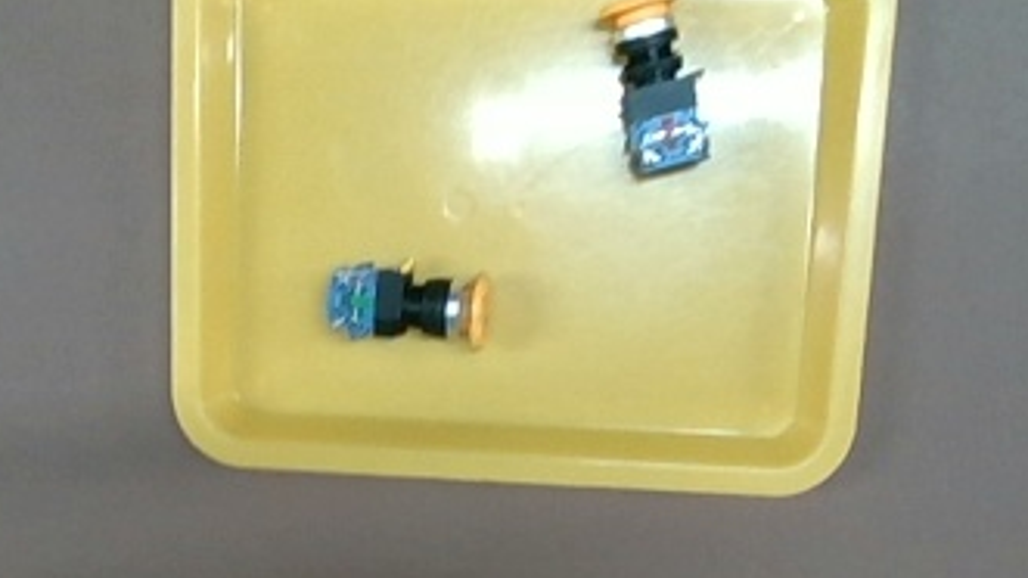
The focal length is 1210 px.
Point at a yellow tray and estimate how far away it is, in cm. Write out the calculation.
Pixel: (399, 85)
Endpoints: (175, 189), (873, 210)
Size in pixels = √((873 - 175)² + (210 - 189)²) = 698 px
Actual size ≈ 33.0 cm
Distance = focal length × actual size / size in pixels = 1210 × 33.0 / 698 = 57.2 cm
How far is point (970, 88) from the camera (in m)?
0.56
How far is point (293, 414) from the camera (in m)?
0.62
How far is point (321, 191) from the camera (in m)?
0.60
